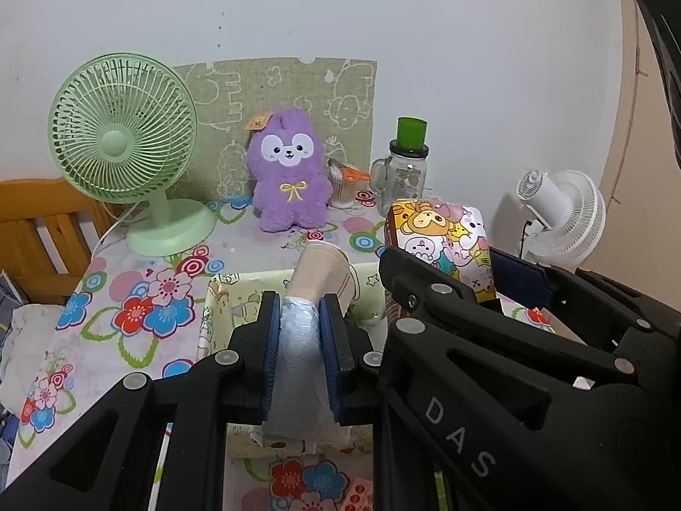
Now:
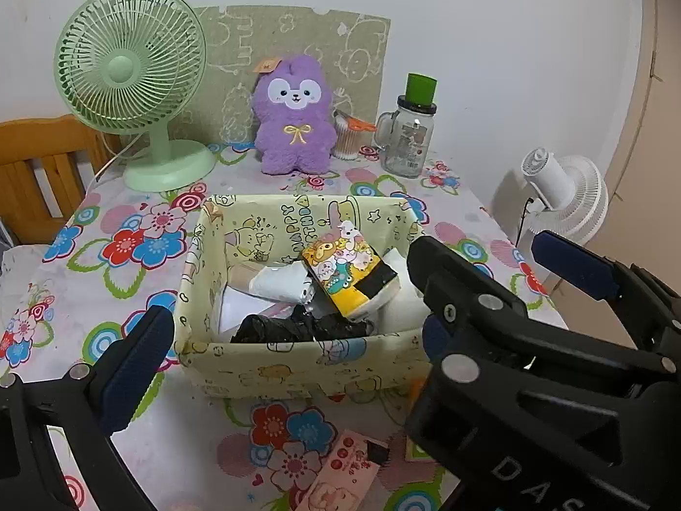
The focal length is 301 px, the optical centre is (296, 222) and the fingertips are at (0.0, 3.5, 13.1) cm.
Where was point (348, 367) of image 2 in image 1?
[357, 426]
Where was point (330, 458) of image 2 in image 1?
[344, 503]
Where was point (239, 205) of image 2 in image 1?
[243, 283]
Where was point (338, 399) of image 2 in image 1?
[348, 452]
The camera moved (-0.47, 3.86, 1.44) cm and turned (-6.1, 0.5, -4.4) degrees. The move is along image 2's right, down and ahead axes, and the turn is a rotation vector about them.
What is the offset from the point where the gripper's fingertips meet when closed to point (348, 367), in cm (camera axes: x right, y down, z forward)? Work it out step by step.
In image 1: (357, 426)
Lens distortion: too large to triangulate
Depth by eye ≈ 17.7 cm
Right of the camera ≈ 3.4 cm
Down from the camera ≈ 9.4 cm
From the fingertips = (right, down, depth) - fingertips = (3.4, 9.4, 17.7) - (0.0, 3.5, 13.1) = (3.4, 5.9, 4.6) cm
If I closed now, would that point be between the fingertips? no
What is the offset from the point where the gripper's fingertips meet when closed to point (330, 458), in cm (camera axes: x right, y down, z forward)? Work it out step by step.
In image 1: (344, 503)
Lens distortion: too large to triangulate
Depth by eye ≈ 17.2 cm
Right of the camera ≈ 2.5 cm
Down from the camera ≈ 17.5 cm
From the fingertips = (right, down, depth) - fingertips = (2.5, 17.5, 17.2) - (0.0, 3.5, 13.1) = (2.5, 14.0, 4.1) cm
If I closed now, would that point be between the fingertips? no
